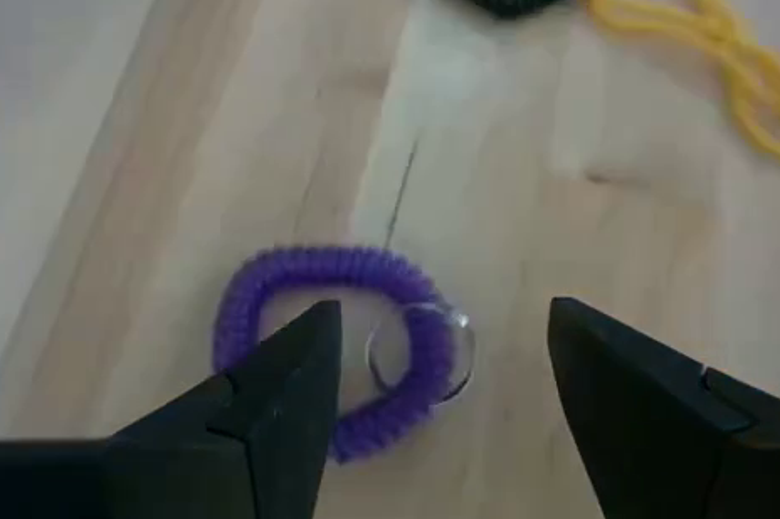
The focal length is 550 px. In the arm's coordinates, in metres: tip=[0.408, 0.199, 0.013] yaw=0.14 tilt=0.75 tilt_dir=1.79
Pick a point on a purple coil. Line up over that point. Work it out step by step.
Purple coil: at (377, 271)
Where the gripper would land: (458, 347)
Gap right in the picture ≈ -0.019 m
Gap up in the picture ≈ 0.017 m
Picture right, in the arm's axes = (cos(yaw), sin(yaw)) = (cos(0.14), sin(0.14)) = (0.990, 0.140)
Picture up, in the arm's axes = (-sin(yaw), cos(yaw)) = (-0.140, 0.990)
Move = gap right × picture right + gap up × picture up = -0.019 × (0.990, 0.140) + 0.017 × (-0.140, 0.990) = (-0.021, 0.014) m
Target = tip + move = (0.408, 0.199) + (-0.021, 0.014) = (0.387, 0.213) m
Distance to move = √((-0.021)² + 0.014²) = 0.025 m
Lined up to begin with (within 0.02 m)? 0.025 ≥ 0.02, so no
